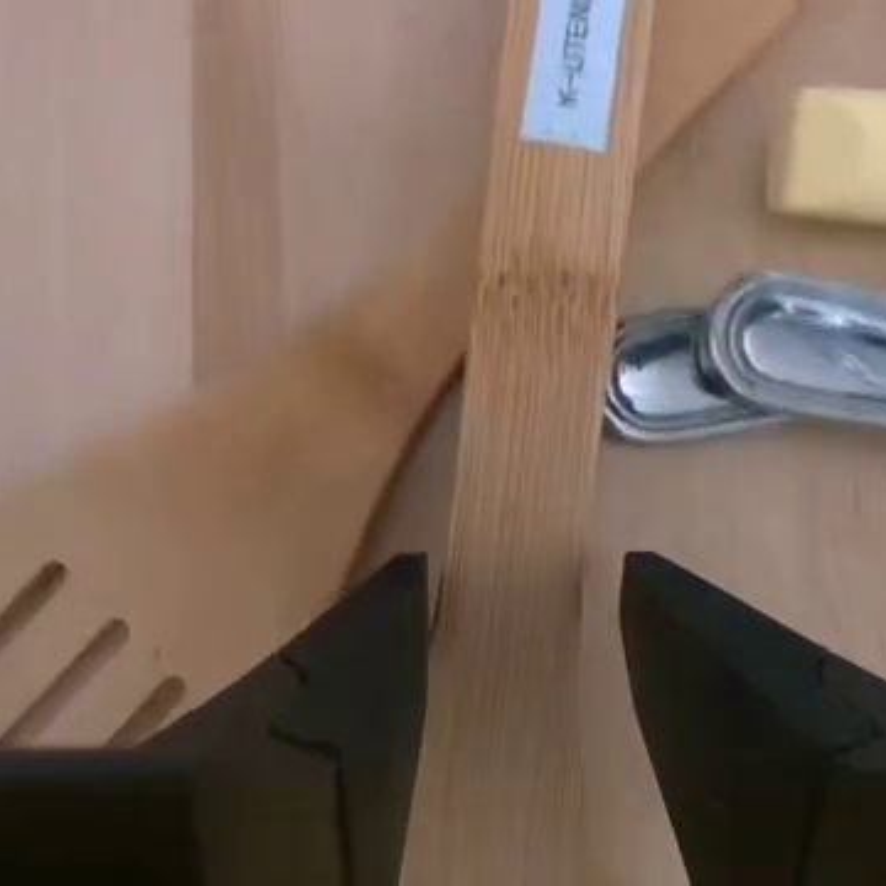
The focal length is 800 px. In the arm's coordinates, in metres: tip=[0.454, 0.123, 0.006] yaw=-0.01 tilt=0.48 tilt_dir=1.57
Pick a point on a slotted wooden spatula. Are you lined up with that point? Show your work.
Slotted wooden spatula: at (102, 643)
Spot straight below the gripper: (536, 583)
Gap right in the image ≈ -0.064 m
Gap up in the image ≈ -0.010 m
Image right, in the arm's axes = (cos(yaw), sin(yaw)) = (cos(-0.01), sin(-0.01)) = (1.000, -0.010)
Image up, in the arm's axes = (-sin(yaw), cos(yaw)) = (0.010, 1.000)
Move = gap right × image right + gap up × image up = -0.064 × (1.000, -0.010) + (-0.010) × (0.010, 1.000) = (-0.064, -0.009) m
New position = tip + move = (0.454, 0.123) + (-0.064, -0.009) = (0.390, 0.114) m
Length of the move = √((-0.064)² + (-0.009)²) = 0.065 m
Lined up (within 0.02 m)? 0.065 ≥ 0.02, so no
